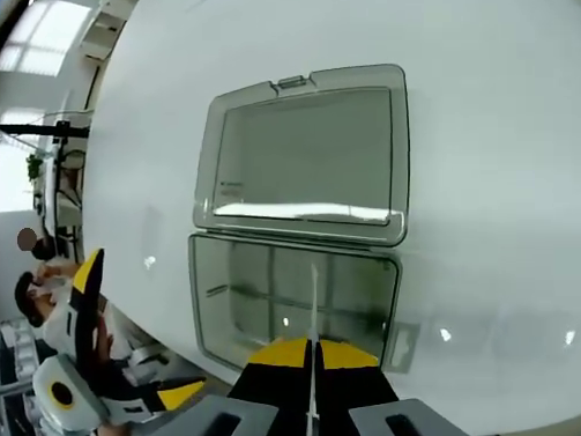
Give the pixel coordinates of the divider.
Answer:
[314,290]

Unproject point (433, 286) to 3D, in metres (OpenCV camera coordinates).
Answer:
(0.100, 0.048, 0.146)

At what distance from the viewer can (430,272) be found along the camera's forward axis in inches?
5.81

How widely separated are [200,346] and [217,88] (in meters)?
0.265

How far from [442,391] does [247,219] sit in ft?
0.711

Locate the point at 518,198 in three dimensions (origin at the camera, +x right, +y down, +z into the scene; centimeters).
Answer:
(15.5, -1.7, 11.4)

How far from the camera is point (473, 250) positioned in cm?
13.2

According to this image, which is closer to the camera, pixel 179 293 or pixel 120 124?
pixel 179 293

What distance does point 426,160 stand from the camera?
0.147 m

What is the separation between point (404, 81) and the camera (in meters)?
0.123

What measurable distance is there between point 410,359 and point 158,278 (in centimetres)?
31.8

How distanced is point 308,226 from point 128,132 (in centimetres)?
39.5

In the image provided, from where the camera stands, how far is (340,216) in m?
0.149

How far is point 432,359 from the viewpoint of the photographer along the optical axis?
0.143 meters

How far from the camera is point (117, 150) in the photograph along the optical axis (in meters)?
0.376

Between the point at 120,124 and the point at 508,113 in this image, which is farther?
the point at 120,124

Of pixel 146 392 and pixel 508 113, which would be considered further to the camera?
pixel 146 392

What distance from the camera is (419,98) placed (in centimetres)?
14.6
